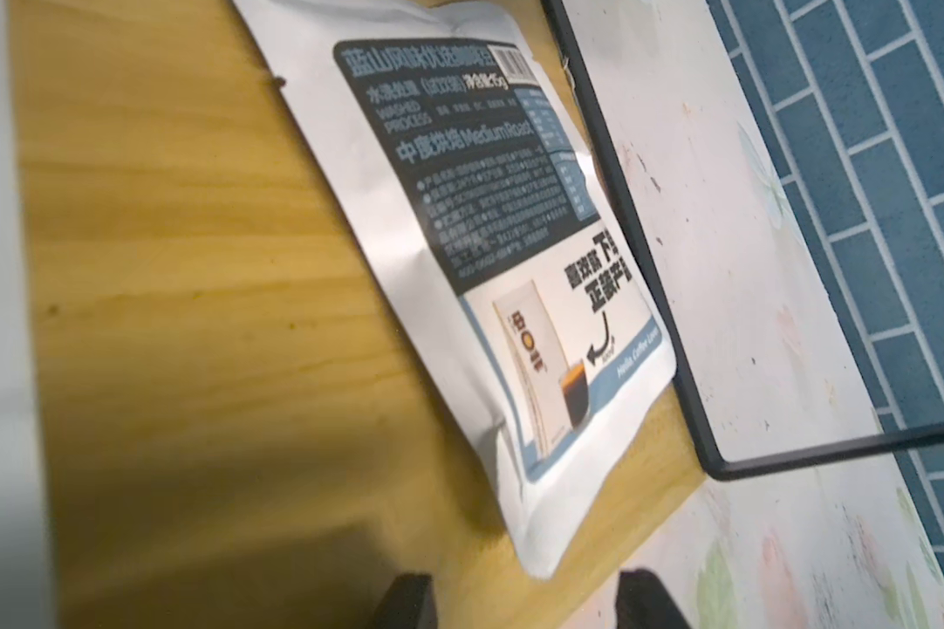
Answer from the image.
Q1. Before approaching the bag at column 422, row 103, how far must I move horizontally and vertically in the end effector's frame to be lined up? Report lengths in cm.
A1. left: 2.1 centimeters / up: 5.7 centimeters

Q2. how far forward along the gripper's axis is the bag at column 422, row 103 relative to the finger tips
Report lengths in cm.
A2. approx. 6.1 centimeters

